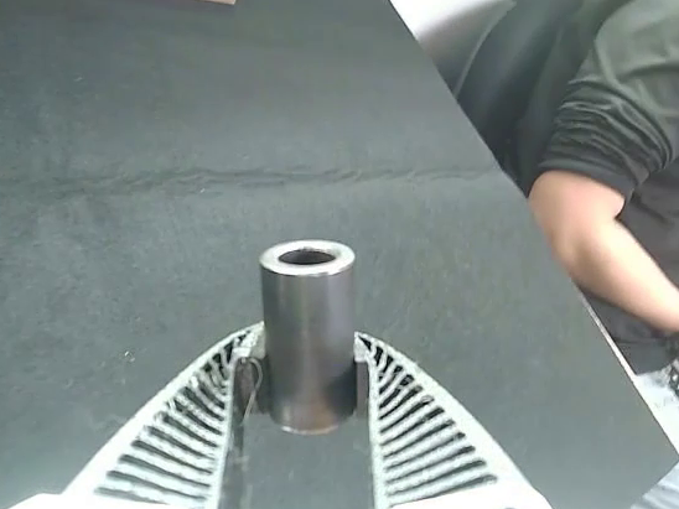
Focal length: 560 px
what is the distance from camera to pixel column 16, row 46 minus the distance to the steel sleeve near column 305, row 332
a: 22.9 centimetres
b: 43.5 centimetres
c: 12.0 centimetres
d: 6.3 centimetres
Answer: a
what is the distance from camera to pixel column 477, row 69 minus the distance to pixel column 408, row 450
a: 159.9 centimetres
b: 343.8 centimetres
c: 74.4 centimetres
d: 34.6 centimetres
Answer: c
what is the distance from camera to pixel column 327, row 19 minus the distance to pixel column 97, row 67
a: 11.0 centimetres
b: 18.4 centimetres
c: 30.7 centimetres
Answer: b
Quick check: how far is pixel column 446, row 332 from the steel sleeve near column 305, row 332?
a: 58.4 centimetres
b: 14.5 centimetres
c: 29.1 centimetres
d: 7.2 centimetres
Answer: c
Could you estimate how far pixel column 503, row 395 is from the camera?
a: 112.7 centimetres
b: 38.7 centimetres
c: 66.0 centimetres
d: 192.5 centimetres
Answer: b
